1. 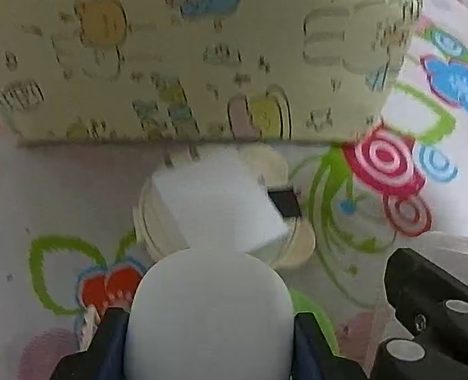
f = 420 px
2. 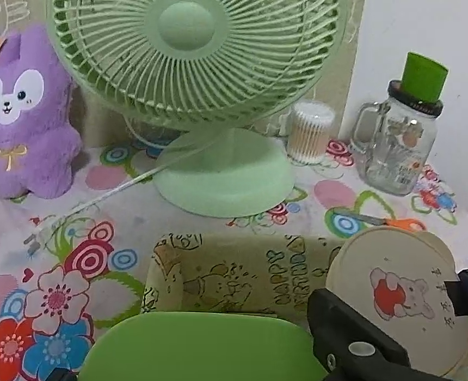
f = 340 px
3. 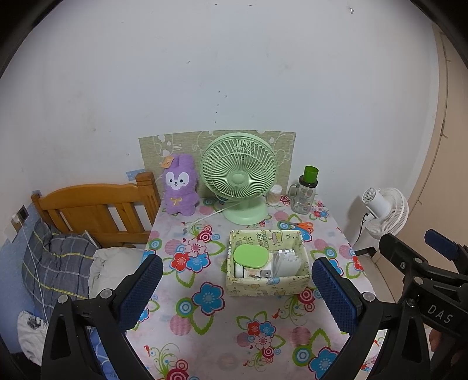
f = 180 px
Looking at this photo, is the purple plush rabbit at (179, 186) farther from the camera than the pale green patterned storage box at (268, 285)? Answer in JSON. {"value": true}
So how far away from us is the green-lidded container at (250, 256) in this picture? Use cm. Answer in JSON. {"value_cm": 46.1}
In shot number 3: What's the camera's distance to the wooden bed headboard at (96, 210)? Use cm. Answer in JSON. {"value_cm": 70.4}
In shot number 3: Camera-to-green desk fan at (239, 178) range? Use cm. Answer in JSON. {"value_cm": 47.4}
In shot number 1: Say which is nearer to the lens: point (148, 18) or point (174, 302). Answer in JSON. {"value": "point (174, 302)"}
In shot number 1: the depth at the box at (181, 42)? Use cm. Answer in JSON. {"value_cm": 16.1}
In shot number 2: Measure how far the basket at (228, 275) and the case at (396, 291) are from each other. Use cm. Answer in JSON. {"value_cm": 12.7}
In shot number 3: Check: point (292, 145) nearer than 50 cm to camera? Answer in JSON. {"value": false}
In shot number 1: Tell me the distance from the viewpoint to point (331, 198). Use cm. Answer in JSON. {"value_cm": 21.3}
